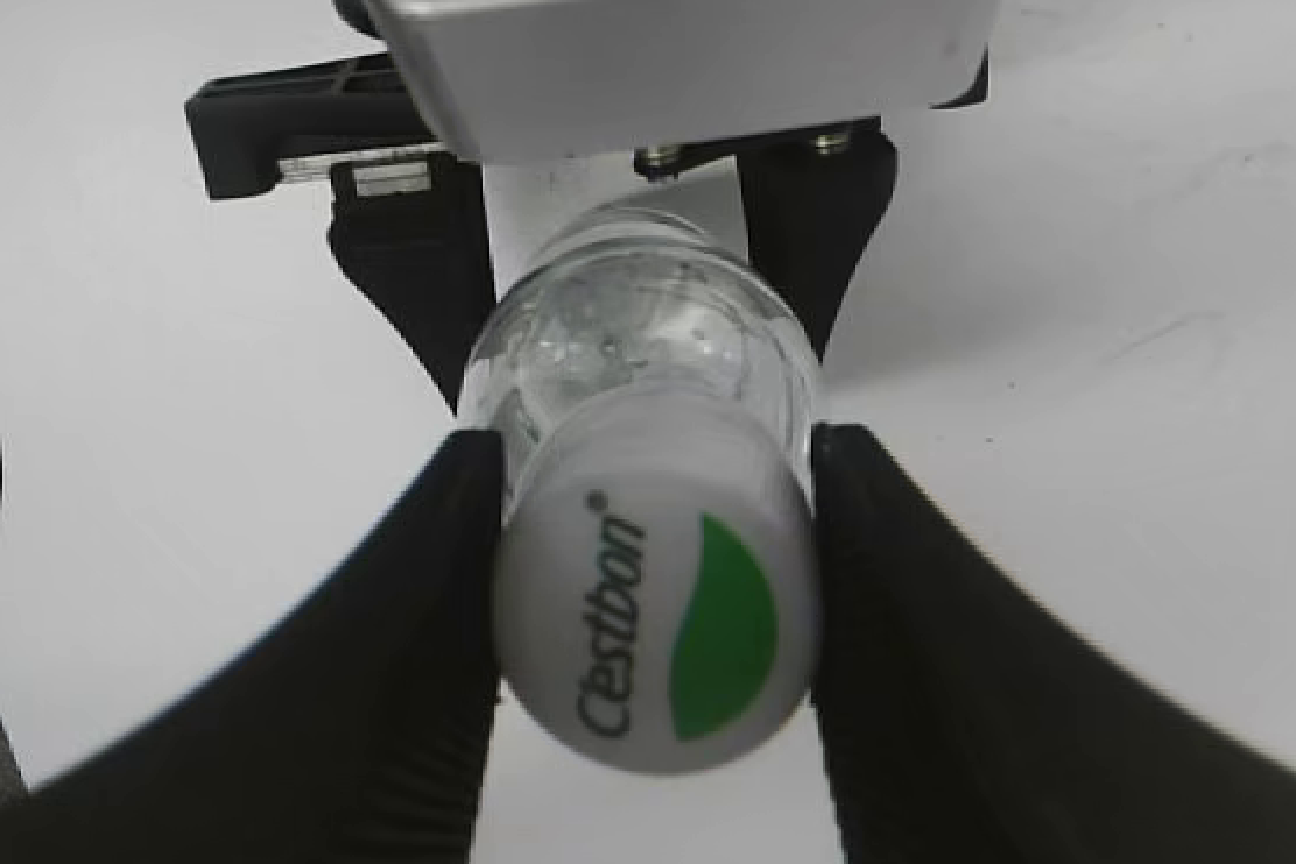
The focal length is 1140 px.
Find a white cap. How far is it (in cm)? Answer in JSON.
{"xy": [658, 606], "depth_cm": 9.8}
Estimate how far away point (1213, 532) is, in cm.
28.8
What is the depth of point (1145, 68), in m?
0.272
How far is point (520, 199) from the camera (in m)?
0.275
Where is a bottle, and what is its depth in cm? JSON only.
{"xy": [700, 571], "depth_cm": 9.8}
